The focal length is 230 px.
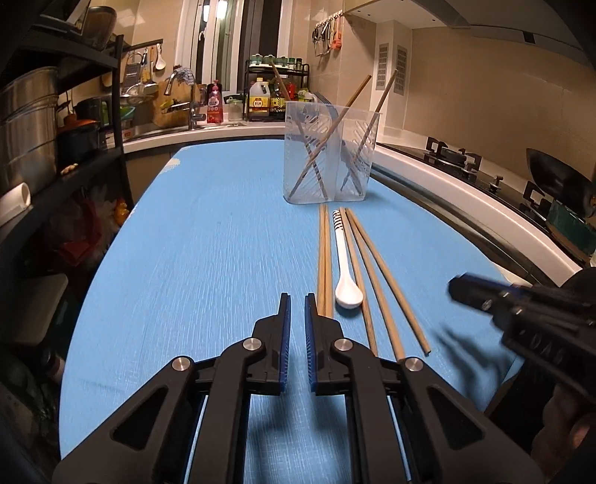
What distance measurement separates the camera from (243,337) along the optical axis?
0.152 meters

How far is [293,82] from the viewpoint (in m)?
1.239

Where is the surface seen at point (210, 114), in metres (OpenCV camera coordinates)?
(-0.539, -0.786, 1.172)

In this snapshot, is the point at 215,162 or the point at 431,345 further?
the point at 215,162

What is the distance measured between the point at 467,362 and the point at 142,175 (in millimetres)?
1113

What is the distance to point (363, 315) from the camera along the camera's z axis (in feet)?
0.574

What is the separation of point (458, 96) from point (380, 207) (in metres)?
0.911

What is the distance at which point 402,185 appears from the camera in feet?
1.688

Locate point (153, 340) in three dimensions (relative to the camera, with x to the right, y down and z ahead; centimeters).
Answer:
(-10.9, 7.4, 13.6)

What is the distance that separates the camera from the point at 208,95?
44.25 inches

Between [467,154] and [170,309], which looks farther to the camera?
[467,154]

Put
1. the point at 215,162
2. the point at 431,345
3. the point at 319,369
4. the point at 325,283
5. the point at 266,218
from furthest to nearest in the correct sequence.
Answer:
1. the point at 215,162
2. the point at 266,218
3. the point at 325,283
4. the point at 431,345
5. the point at 319,369

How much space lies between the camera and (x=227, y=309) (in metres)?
0.172

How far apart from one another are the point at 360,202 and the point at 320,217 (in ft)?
0.343

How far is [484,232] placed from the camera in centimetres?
32.4

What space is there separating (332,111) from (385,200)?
190 mm

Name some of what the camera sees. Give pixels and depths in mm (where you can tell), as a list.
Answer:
- loose chopsticks (372, 277): 211 mm
- clear plastic holder (330, 156)
- white spoon (346, 272): 210 mm
- blue-covered table (209, 238): 255 mm

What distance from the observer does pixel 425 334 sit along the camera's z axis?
0.156 metres
